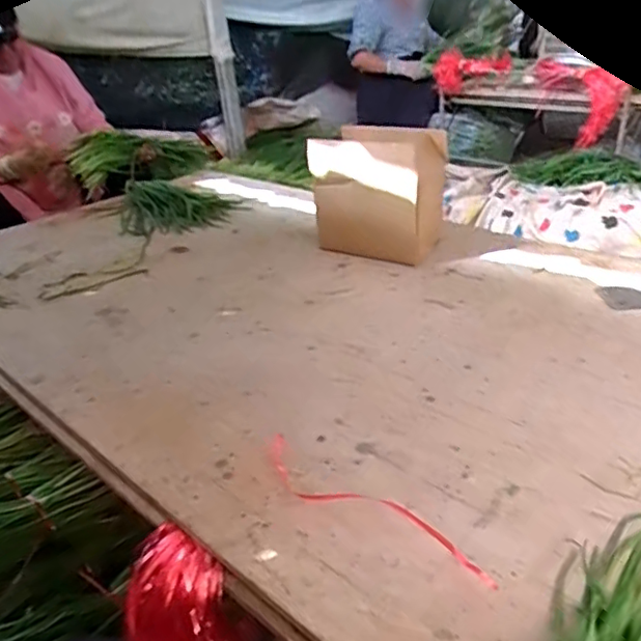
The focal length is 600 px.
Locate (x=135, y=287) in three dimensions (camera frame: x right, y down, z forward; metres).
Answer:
(-0.336, -0.059, 1.097)

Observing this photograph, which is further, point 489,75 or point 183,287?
point 489,75

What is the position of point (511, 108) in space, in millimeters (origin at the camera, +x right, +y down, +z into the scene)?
(807, -894, 2551)

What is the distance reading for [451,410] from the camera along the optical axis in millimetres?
745

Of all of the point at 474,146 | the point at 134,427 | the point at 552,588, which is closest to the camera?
the point at 552,588

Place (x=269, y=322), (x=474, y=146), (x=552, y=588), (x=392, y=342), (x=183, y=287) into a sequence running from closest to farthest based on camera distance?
1. (x=552, y=588)
2. (x=392, y=342)
3. (x=269, y=322)
4. (x=183, y=287)
5. (x=474, y=146)

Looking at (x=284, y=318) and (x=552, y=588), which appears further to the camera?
(x=284, y=318)

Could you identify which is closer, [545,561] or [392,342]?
[545,561]

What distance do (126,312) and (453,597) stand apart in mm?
702

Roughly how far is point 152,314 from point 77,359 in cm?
14.2

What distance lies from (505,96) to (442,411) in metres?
2.030

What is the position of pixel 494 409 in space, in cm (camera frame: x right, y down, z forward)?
(21.3, 10.9, 74.1)

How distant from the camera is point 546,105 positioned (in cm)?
236.6

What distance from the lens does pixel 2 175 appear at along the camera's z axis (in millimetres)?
1658

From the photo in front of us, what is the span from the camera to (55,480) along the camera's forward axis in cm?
89.3

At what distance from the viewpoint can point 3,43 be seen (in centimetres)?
161.0

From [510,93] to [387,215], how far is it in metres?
1.607

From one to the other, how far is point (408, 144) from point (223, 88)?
1.891m

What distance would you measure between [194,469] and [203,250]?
68.3cm

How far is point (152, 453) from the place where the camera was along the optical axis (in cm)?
71.5

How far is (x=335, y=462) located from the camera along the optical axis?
68.0cm

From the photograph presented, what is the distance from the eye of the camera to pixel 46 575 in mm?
858

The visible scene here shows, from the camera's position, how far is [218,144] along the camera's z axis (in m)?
2.770
